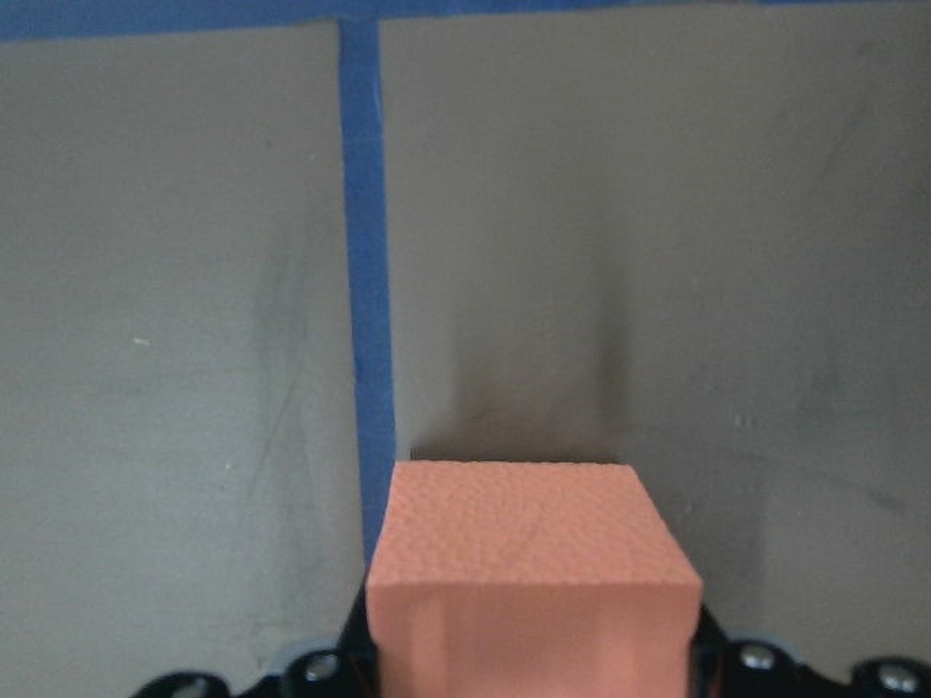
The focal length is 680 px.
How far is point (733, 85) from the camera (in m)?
0.154
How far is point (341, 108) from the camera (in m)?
0.160
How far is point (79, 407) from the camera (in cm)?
17.7
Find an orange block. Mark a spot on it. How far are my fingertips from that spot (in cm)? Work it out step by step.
Where the fingertips would meet: at (518, 594), depth ≈ 16.0 cm
Orange block: at (534, 580), depth ≈ 11.5 cm
Forward = object depth − fingertip depth = 11.5 − 16.0 = -4.5 cm
Right of the fingertips ≈ -0.1 cm
Down from the fingertips ≈ -1.9 cm
Distance = √(forward² + right² + down²) = √((-4.5)² + (-0.1)² + (-1.9)²) = 4.9 cm
